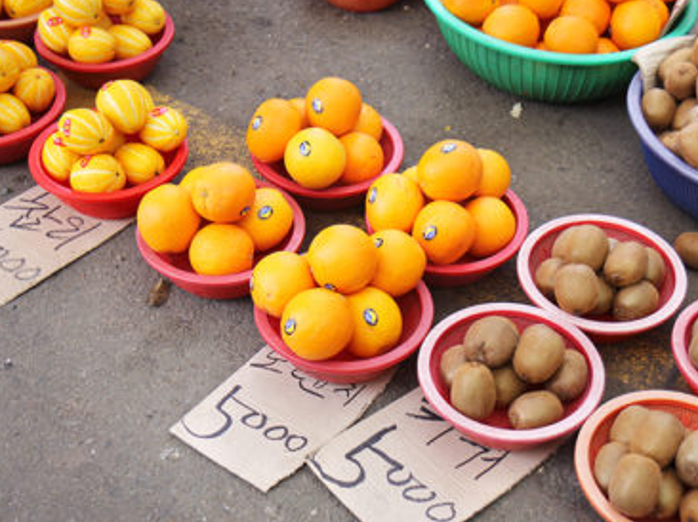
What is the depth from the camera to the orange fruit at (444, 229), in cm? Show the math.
Edge pixels: (443, 200), (443, 265)
True size parallel to the image plane ≈ 18.5 cm
Apparent size = 265 − 200 = 65 px
Focal length ≈ 760 px
Depth = focal length × true size / apparent size = 760 × 18.5 / 65 = 216.3 cm
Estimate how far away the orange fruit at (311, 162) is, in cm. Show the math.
Edge pixels: (283, 159), (346, 159)
True size parallel to the image plane ≈ 19.7 cm
Apparent size = 346 − 283 = 63 px
Depth = focal length × true size / apparent size = 760 × 19.7 / 63 = 237.7 cm
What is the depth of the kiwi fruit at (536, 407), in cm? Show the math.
Edge pixels: (507, 415), (564, 405)
True size parallel to the image plane ≈ 14.1 cm
Apparent size = √((564 − 507)² + (415 − 405)²) = 58 px
Depth = focal length × true size / apparent size = 760 × 14.1 / 58 = 184.8 cm
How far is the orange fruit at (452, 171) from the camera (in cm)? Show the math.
Edge pixels: (416, 171), (481, 171)
True size parallel to the image plane ≈ 18.8 cm
Apparent size = 481 − 416 = 65 px
Depth = focal length × true size / apparent size = 760 × 18.8 / 65 = 219.8 cm
